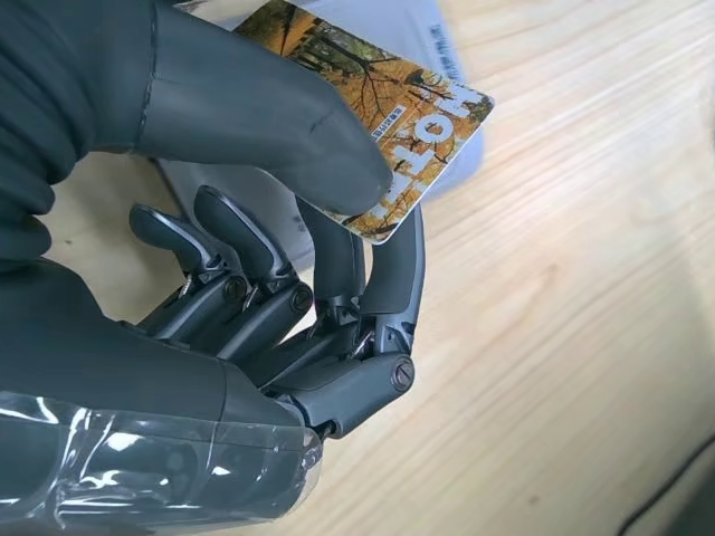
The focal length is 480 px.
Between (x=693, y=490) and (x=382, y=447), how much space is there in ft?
0.869

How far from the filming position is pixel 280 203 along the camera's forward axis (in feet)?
0.629

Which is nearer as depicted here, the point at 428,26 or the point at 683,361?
the point at 428,26

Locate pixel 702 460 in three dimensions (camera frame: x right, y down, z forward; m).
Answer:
(0.253, 0.142, 0.337)

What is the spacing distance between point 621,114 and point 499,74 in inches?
3.79

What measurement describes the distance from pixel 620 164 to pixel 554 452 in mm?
179

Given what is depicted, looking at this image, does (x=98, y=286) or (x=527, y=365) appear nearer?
(x=98, y=286)

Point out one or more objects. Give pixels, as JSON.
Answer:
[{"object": "reader", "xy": [459, 170]}, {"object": "card", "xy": [420, 103]}]

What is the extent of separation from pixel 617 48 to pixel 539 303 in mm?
163

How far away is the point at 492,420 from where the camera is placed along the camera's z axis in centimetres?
25.4

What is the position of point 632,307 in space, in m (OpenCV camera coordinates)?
(0.177, 0.025, 0.299)

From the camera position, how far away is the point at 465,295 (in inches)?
9.58

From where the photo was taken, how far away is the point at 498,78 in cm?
24.7

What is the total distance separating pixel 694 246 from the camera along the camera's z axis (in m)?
0.324

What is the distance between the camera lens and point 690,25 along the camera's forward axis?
0.311 metres

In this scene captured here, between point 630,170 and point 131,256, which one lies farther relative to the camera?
point 630,170

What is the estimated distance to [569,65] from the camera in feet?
0.878

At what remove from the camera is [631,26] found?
0.288 metres
